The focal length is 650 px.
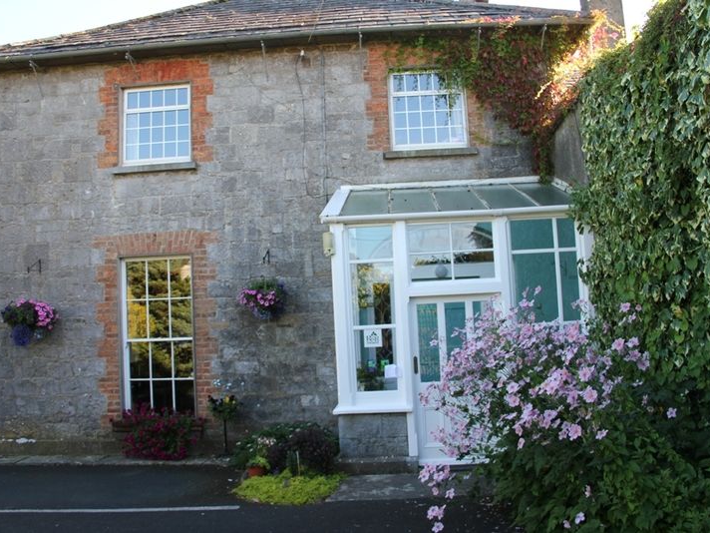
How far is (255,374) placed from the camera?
30.0 feet

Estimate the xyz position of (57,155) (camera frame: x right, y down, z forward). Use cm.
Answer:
(-445, -166, 976)

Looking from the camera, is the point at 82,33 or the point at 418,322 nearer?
the point at 418,322

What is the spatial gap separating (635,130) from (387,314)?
12.0 ft

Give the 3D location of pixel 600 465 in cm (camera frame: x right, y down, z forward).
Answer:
(170, 138, 451)

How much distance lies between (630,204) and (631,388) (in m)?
1.76

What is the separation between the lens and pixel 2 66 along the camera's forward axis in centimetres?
988

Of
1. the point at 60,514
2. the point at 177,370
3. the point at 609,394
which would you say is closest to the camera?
the point at 609,394

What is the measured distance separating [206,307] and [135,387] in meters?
1.62

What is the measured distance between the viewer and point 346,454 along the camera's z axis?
7887 millimetres

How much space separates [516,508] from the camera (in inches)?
222

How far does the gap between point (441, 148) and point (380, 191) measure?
1.11m

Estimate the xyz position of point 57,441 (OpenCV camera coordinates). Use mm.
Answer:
(-4269, 2510, 9366)

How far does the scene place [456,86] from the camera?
9.44 metres

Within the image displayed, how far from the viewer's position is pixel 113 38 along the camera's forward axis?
9.93 m

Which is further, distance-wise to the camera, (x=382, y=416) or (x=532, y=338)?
(x=382, y=416)

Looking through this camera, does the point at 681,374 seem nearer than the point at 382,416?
Yes

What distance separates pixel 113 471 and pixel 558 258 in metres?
6.30

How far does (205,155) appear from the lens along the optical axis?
9488mm

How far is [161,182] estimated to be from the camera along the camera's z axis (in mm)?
9536

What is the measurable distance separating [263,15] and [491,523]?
8.18m

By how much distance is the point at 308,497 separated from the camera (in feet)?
22.3

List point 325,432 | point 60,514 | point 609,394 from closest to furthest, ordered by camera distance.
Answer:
1. point 609,394
2. point 60,514
3. point 325,432
